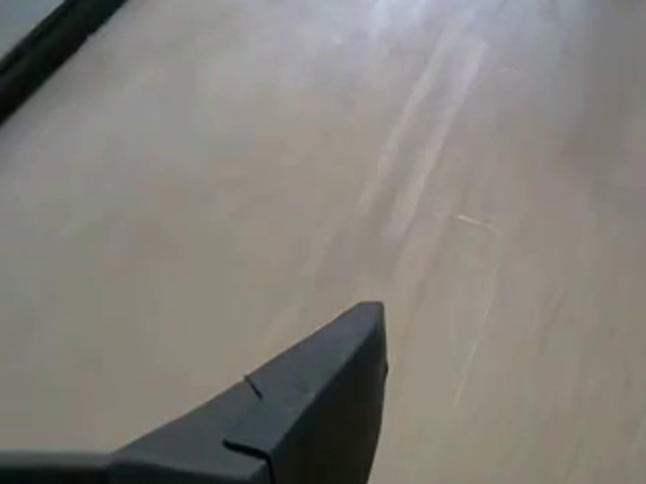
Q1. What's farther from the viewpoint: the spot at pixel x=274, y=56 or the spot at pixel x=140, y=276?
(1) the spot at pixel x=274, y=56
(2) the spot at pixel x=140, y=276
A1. 1

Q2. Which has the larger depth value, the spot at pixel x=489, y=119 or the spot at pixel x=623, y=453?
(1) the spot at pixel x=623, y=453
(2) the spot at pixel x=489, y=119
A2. 2

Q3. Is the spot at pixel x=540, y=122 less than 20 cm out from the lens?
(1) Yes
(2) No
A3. 2

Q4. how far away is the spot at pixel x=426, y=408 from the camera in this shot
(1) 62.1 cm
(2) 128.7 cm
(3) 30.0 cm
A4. 3

